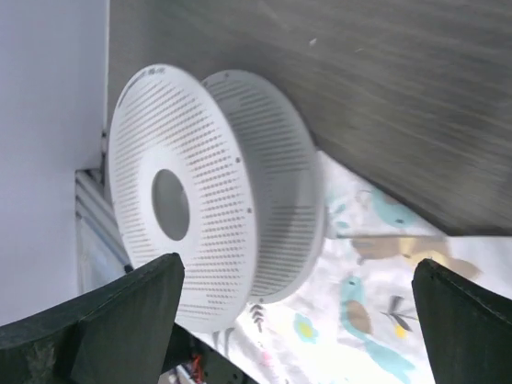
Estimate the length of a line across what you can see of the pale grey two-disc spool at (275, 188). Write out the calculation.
True size: about 17.0 cm
Opposite edges: (250, 72), (297, 288)
Size in the image = sqrt((297 - 250)^2 + (288 - 72)^2) = 221 px
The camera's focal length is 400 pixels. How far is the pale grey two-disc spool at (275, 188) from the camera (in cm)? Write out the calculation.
Distance from the camera = focal length * true size / size in the image = 400 * 17.0 / 221 = 30.8 cm
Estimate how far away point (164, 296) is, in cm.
13.0
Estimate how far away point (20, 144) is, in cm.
51.5
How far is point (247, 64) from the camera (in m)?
0.304
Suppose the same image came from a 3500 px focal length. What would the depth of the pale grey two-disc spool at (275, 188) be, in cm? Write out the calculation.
Distance from the camera = focal length * true size / size in the image = 3500 * 17.0 / 221 = 269.2 cm
